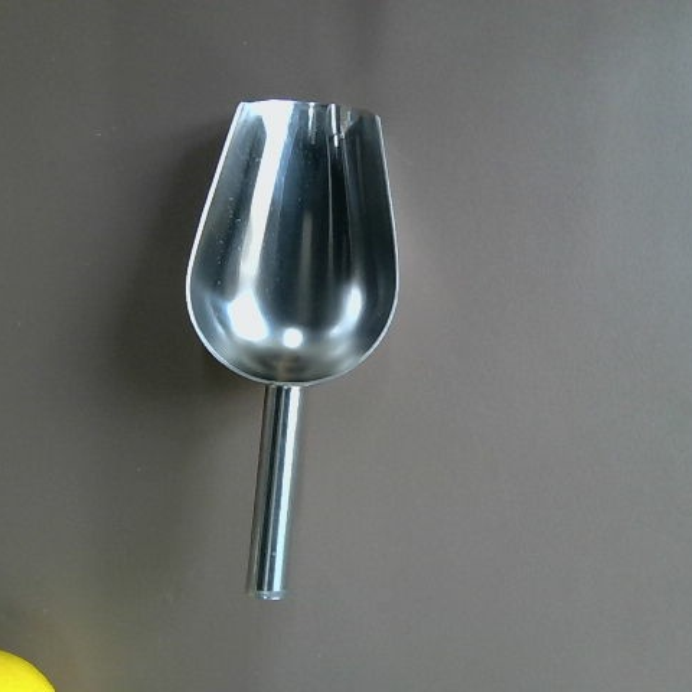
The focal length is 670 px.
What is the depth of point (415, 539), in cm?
34.7
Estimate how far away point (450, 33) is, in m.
0.337
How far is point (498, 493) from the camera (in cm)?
34.5
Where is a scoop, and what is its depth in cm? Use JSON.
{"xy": [293, 289], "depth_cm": 29.9}
